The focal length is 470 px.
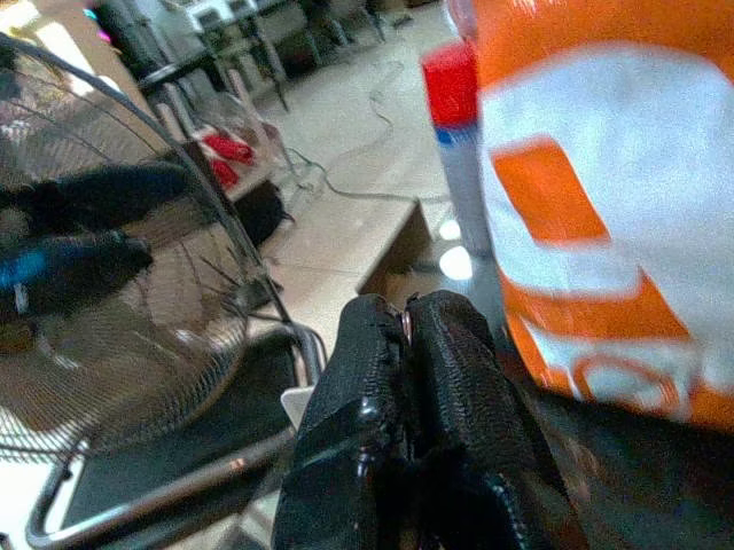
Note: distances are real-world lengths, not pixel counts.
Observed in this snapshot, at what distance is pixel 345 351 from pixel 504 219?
22.8 cm

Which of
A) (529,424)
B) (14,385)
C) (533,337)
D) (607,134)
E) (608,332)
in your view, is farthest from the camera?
(14,385)

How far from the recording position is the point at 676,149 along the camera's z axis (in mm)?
183

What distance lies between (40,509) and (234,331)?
420 mm

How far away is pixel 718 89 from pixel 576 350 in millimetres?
165

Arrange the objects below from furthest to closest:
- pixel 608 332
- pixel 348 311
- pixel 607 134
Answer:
1. pixel 608 332
2. pixel 607 134
3. pixel 348 311

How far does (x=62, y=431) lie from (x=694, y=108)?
64.5 centimetres

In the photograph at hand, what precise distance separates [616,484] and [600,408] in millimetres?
52

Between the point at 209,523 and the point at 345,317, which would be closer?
the point at 345,317

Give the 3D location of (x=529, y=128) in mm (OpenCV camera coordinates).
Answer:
(81, -71, 230)

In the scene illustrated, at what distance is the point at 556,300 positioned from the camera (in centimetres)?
27.2

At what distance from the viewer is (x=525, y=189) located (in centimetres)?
25.0

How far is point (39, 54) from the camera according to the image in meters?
0.352

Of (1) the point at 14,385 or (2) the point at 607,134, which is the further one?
(1) the point at 14,385

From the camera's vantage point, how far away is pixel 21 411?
506 mm

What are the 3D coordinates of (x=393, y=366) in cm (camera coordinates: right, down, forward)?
(0.4, 1.4, 6.8)

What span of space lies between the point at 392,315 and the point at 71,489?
0.796m

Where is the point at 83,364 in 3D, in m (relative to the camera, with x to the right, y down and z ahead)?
(-0.310, 0.103, 0.503)

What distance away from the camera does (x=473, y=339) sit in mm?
75

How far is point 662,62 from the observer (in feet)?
0.561

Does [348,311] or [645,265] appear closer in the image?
[348,311]

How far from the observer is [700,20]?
0.157 metres

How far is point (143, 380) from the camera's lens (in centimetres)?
54.5
